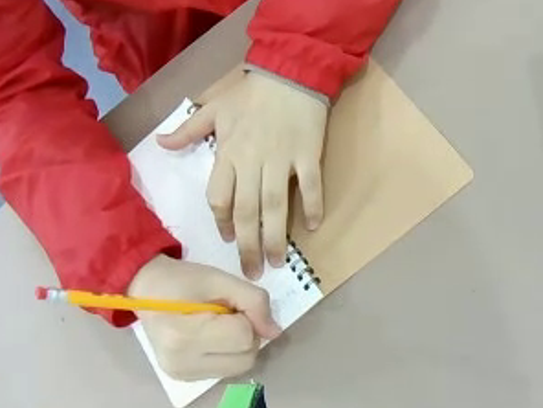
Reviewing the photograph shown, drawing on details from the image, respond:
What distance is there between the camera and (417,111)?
474mm

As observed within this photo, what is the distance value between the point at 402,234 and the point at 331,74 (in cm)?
12.6

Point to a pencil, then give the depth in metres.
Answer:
(132, 306), 0.418 metres

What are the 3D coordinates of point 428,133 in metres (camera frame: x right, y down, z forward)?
(0.112, -0.051, 0.466)

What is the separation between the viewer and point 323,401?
0.444m

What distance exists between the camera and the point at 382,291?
0.449 metres

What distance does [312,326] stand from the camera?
46.3 centimetres

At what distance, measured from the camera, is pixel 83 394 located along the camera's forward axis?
527mm

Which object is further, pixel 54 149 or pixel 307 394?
pixel 54 149

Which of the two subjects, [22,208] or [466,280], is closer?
[466,280]

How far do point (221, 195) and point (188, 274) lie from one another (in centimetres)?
5.9

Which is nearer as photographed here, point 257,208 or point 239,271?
point 257,208

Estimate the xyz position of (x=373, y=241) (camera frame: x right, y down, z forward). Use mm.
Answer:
(71, 26, 460)

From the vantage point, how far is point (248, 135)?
0.467 m

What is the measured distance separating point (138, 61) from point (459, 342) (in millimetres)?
447

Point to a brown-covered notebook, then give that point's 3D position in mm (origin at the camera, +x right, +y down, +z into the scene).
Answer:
[387, 170], at (83, -24, 471)

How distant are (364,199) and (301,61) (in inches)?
4.27

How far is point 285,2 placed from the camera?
478 mm

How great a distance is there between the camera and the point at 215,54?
56.8 centimetres
